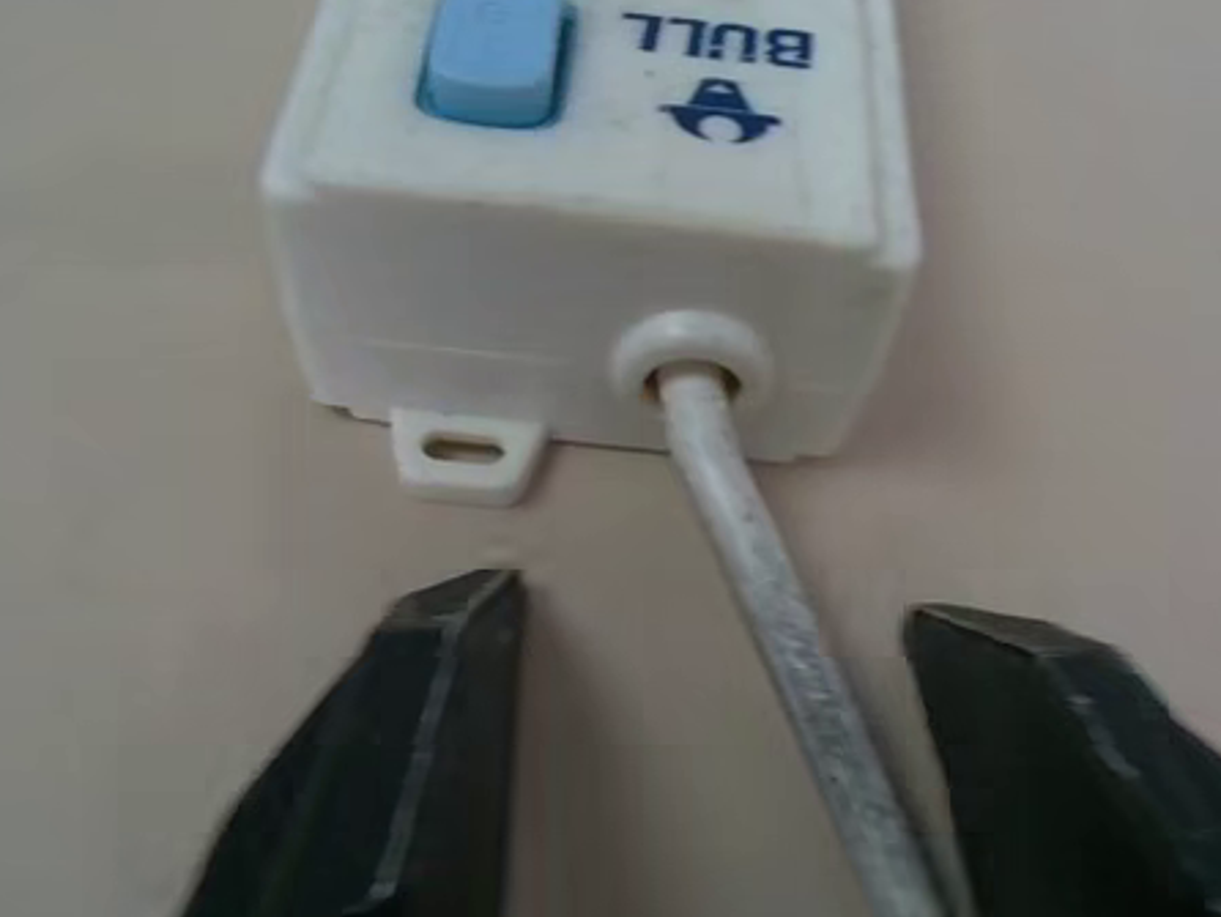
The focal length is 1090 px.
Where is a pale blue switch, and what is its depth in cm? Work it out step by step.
Location: (494, 61)
Opposite edges: (431, 38), (561, 55)
Size in pixels = √((561 - 431)² + (55 - 38)²) = 131 px
True size ≈ 1.2 cm
Depth = focal length × true size / size in pixels = 1090 × 1.2 / 131 = 10.0 cm
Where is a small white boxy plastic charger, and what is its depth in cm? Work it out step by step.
Location: (584, 154)
Opposite edges: (264, 186), (910, 186)
Size in pixels = 910 - 264 = 646 px
True size ≈ 5.9 cm
Depth = focal length × true size / size in pixels = 1090 × 5.9 / 646 = 10.0 cm
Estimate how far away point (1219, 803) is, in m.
0.067
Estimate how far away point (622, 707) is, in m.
0.105
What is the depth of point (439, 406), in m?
0.113
